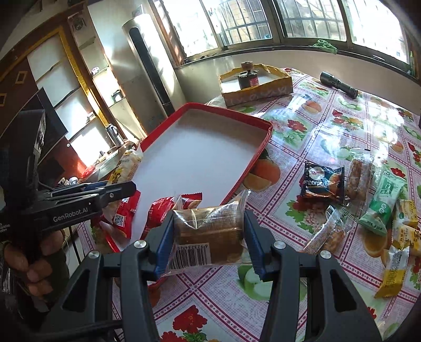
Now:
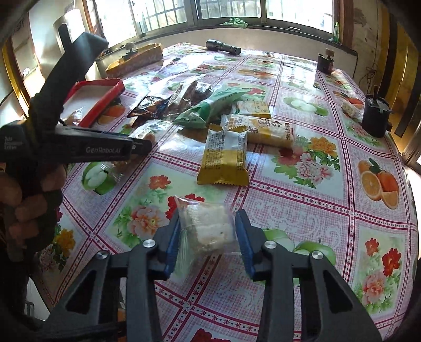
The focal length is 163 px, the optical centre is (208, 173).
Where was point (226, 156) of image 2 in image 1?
[398, 275]
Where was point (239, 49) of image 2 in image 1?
[356, 91]
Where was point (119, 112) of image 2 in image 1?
[272, 173]
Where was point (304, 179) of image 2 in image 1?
out of view
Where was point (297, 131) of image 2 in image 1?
out of view
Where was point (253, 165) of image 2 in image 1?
out of view
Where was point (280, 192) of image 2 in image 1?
out of view
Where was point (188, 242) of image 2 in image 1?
out of view
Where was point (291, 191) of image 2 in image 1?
out of view
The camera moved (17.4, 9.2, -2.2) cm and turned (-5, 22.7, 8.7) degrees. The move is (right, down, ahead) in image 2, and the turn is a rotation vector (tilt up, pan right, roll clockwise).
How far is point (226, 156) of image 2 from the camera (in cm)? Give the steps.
Match in image 1: (398, 275)
Lens distortion: too large to triangulate
Depth by eye ~ 15.5 cm
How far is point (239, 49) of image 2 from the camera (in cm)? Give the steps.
Match in image 1: (356, 91)
Lens distortion: too large to triangulate
Depth by eye ~ 45.1 cm
